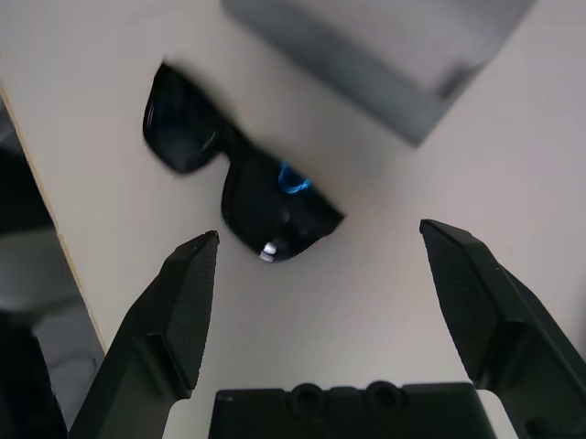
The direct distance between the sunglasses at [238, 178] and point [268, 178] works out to 18 millimetres.
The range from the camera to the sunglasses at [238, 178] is 206 millimetres.
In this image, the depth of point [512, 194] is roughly 207 millimetres.
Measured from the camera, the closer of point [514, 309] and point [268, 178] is point [514, 309].
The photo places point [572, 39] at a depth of 221 millimetres.
